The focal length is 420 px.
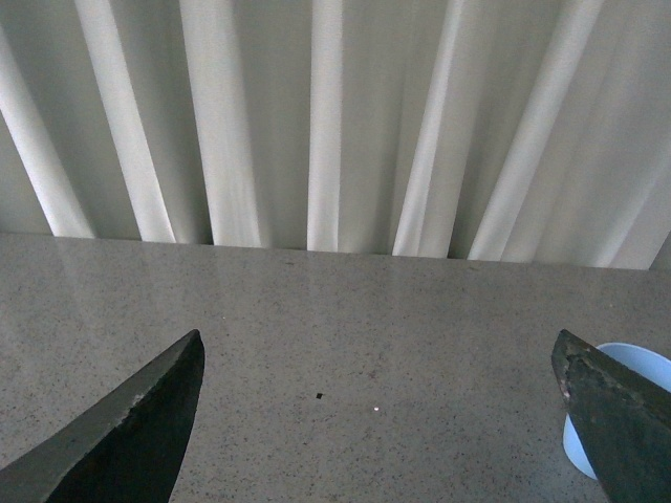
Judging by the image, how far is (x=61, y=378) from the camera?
43.9 centimetres

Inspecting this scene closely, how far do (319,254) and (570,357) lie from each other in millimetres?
573

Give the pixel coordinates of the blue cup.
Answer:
(628, 362)

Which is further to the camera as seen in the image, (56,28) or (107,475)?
(56,28)

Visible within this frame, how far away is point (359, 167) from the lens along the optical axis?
0.59 meters

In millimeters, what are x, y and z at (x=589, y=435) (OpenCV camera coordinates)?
(53, 37, 87)

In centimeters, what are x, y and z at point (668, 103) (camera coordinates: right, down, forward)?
(40.7, -18.9, 50.7)

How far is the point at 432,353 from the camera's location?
48.0 centimetres

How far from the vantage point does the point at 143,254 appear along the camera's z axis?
651 mm

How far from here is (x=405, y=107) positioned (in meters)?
0.55

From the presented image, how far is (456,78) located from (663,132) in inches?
11.03

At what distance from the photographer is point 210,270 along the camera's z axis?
61.5 centimetres

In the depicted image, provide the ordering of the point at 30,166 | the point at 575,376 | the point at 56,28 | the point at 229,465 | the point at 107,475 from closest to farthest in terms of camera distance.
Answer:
the point at 107,475 → the point at 575,376 → the point at 229,465 → the point at 56,28 → the point at 30,166

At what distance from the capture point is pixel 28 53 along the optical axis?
0.54 meters

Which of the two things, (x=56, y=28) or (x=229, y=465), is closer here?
(x=229, y=465)

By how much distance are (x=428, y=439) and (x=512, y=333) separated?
195 millimetres

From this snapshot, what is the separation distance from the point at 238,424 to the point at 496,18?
51.0 centimetres

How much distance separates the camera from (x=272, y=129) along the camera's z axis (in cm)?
58.4
